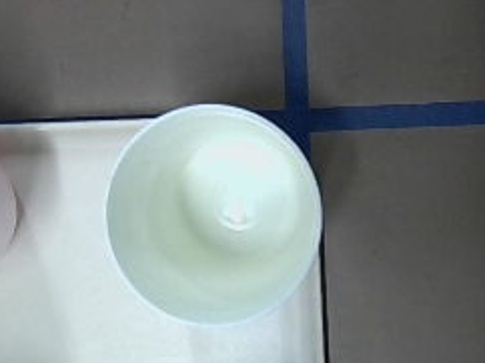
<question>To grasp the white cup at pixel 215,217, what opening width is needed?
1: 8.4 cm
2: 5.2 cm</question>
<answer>1: 8.4 cm</answer>
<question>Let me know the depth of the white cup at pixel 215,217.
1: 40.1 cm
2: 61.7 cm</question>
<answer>1: 40.1 cm</answer>
